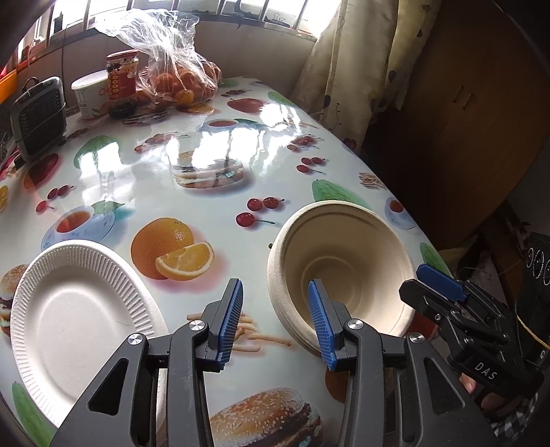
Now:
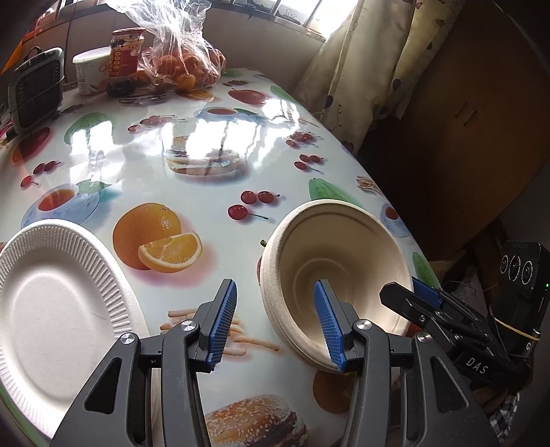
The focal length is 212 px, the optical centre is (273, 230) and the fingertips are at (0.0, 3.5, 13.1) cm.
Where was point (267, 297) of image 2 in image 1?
[273, 295]
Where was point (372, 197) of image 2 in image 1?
[376, 192]
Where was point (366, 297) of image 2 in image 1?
[372, 293]
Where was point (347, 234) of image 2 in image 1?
[348, 231]
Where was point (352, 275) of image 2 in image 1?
[357, 271]
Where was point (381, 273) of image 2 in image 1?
[385, 268]
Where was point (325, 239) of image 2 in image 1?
[327, 238]
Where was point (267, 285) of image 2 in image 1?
[272, 284]
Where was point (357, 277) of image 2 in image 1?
[362, 273]
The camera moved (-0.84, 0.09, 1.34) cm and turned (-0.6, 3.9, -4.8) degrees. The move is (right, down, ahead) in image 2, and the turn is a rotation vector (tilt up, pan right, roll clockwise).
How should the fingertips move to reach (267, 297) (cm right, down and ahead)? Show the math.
In image 1: (273, 295)
Lens distortion: too large to triangulate
Depth by eye ≈ 11.9 cm
Right of the camera ≈ -0.4 cm
Down from the camera ≈ 3.9 cm
Offset = (right, down, depth) - fingertips = (-0.4, 3.9, 11.9) - (0.0, 3.5, 13.1) = (-0.4, 0.4, -1.2) cm
Between the fingers? yes
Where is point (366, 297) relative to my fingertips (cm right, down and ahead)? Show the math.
In image 1: (372, 293)
Lens distortion: large, but it has little effect on this depth
Without the rotation = (372, 293) rotated by (0.6, -3.9, 4.8) degrees = (349, 296)
Disparity in x = 349 - 366 = -17 px
Pixels from centre = 349 - 273 = 76 px
Depth = (focal length · move right - pixels from centre · move ahead) / disparity = (212 · (-0.84) - 76 · 1.34) / (-17) = (-178.08 - 101.84) / (-17) = -279.92 / (-17) = 16.5 cm
Right of the camera ≈ 8.1 cm
Down from the camera ≈ 5.8 cm
Offset = (right, down, depth) - fingertips = (8.1, 5.8, 16.5) - (0.0, 3.5, 13.1) = (8.1, 2.3, 3.4) cm
Between the fingers? no
